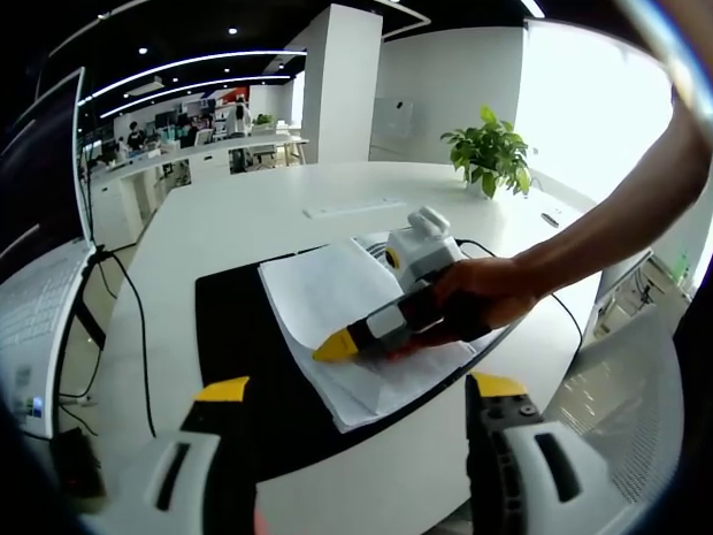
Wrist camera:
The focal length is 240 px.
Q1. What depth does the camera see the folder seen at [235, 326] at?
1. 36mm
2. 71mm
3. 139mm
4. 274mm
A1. 4

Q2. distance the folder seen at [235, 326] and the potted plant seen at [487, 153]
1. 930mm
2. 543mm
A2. 1

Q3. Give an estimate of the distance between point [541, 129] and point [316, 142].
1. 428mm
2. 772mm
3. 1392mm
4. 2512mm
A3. 4

